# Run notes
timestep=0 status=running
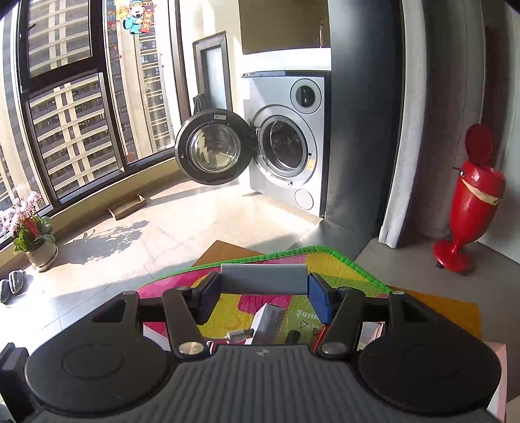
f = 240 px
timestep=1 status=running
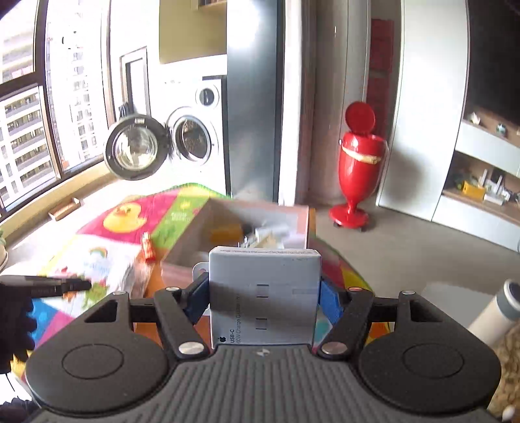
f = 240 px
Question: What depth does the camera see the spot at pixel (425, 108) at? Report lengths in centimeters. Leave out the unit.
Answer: 114.6

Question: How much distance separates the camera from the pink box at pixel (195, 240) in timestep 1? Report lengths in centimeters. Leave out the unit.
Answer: 41.4

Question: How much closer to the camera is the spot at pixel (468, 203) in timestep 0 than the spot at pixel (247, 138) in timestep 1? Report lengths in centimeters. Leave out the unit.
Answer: 61.2

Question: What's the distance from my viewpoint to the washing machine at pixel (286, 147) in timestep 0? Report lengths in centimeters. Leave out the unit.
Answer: 144.6

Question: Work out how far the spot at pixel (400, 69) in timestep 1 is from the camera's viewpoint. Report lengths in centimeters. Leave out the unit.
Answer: 111.7

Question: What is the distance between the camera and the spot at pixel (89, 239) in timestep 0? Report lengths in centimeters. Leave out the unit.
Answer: 140.7

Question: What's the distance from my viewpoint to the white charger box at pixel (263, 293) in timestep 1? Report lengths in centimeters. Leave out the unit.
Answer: 10.9

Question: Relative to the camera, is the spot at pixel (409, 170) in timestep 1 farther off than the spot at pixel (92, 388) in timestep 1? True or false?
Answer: true

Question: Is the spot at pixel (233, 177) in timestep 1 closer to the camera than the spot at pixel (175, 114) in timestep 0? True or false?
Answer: true

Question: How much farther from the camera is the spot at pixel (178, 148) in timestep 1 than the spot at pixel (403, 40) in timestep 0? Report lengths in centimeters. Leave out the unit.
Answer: 101.9

